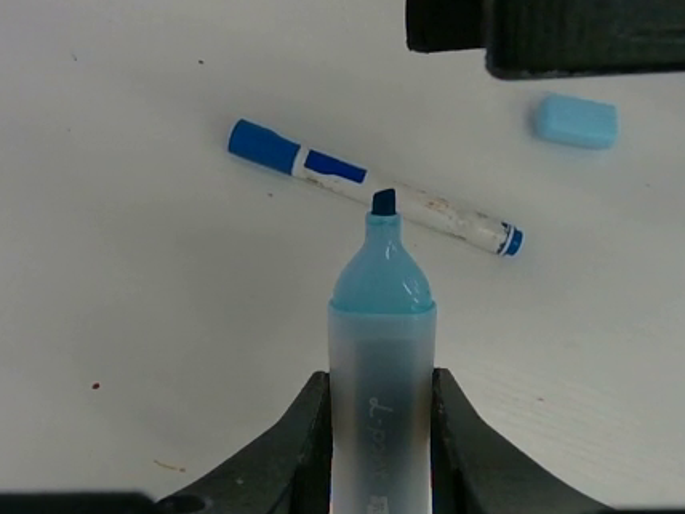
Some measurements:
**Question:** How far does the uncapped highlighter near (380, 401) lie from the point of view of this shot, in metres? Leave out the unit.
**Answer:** 0.137

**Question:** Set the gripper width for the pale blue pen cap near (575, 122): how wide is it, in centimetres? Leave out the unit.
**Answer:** 2.4

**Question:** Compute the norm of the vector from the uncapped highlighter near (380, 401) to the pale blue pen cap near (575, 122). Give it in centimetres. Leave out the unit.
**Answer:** 23.6

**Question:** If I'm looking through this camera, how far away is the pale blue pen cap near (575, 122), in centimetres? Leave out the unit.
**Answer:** 31.9

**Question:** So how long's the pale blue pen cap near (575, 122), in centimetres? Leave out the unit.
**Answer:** 4.6

